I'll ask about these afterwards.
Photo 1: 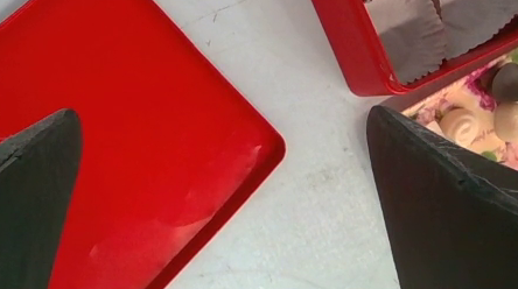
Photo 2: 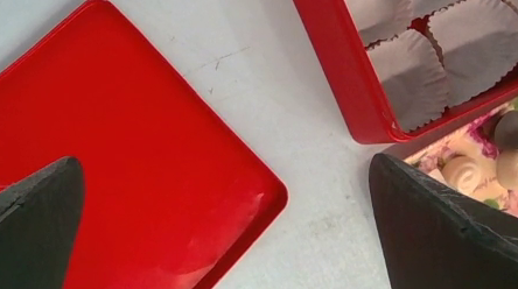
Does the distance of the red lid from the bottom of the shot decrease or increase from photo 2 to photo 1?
Increase.

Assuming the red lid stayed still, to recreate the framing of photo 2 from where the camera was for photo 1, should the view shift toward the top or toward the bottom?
Toward the top.

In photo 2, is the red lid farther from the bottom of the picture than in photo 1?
No.

